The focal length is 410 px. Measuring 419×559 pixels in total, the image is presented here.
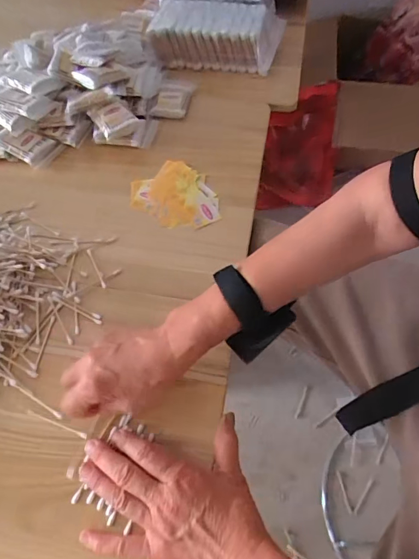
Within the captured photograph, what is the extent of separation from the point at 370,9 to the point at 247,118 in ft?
2.631

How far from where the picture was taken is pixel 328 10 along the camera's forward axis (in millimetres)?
1058

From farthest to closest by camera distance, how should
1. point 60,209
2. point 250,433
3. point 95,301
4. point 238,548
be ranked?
point 250,433 > point 60,209 > point 95,301 > point 238,548

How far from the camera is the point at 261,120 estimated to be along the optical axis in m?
0.652

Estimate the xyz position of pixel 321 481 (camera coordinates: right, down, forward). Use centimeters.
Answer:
(22.4, 40.2, 85.1)

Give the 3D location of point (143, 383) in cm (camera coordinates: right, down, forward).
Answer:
(-5.9, 9.1, 36.8)

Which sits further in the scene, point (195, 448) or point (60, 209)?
point (60, 209)

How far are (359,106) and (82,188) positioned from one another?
74.6cm

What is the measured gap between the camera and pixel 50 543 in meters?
0.375

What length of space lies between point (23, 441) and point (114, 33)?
2.025 ft

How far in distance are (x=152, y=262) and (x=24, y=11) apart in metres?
0.901

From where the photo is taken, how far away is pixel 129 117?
0.594m

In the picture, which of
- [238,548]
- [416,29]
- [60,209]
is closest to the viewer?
[238,548]

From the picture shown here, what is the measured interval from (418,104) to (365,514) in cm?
93.0

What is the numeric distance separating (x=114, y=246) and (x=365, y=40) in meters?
0.943

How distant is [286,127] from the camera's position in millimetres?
1085

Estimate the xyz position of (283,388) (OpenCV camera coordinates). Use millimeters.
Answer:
(166, 243, 944)

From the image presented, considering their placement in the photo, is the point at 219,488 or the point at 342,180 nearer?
the point at 219,488

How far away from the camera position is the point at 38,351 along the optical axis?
467 mm

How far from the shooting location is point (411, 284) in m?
0.488

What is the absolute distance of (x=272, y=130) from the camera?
1.086 metres

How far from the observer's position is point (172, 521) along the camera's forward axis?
1.155 feet
